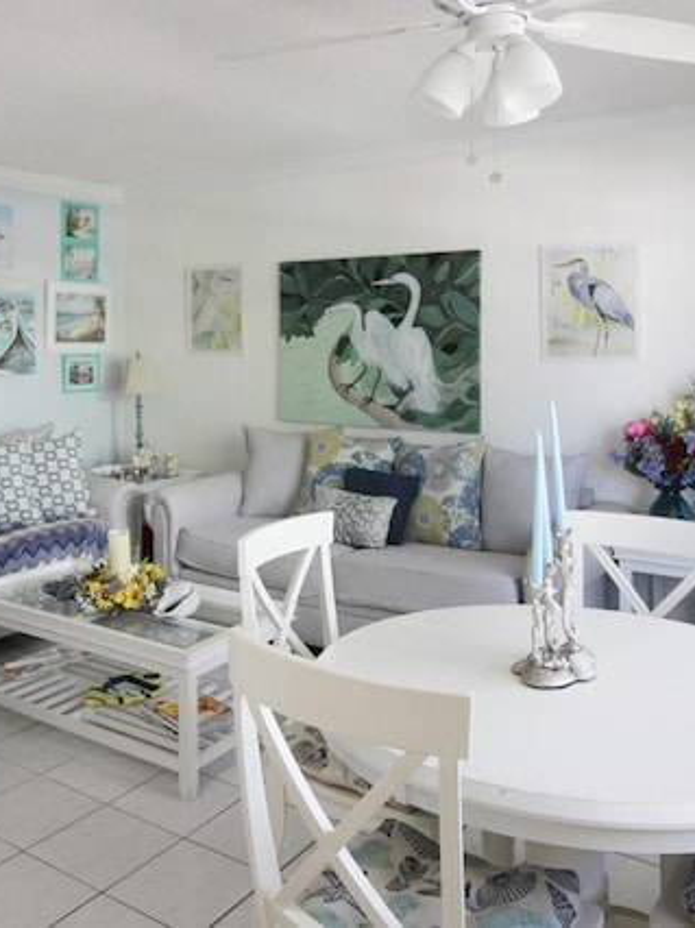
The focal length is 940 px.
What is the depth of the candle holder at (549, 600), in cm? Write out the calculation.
Opposite edges: (557, 534), (585, 683)
Actual size ≈ 29.5 cm
Size in the image = sqrt((585 - 557)^2 + (683 - 534)^2) = 152 px
Distance from the camera = focal length * actual size / size in the image = 940 * 29.5 / 152 = 182.4 cm
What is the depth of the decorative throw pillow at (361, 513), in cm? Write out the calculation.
Opposite edges: (315, 506), (391, 520)
Actual size ≈ 34.1 cm
Size in the image = sqrt((391 - 315)^2 + (520 - 506)^2) = 77 px
Distance from the camera = focal length * actual size / size in the image = 940 * 34.1 / 77 = 416.3 cm
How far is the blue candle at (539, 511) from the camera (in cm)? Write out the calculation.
Opposite edges: (542, 433), (530, 590)
Actual size ≈ 28.0 cm
Size in the image = sqrt((542 - 530)^2 + (590 - 433)^2) = 157 px
Distance from the camera = focal length * actual size / size in the image = 940 * 28.0 / 157 = 167.6 cm
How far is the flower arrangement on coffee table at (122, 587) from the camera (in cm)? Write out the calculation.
Opposite edges: (75, 586), (168, 585)
Actual size ≈ 32.8 cm
Size in the image = sqrt((168 - 75)^2 + (586 - 585)^2) = 93 px
Distance from the camera = focal length * actual size / size in the image = 940 * 32.8 / 93 = 331.5 cm
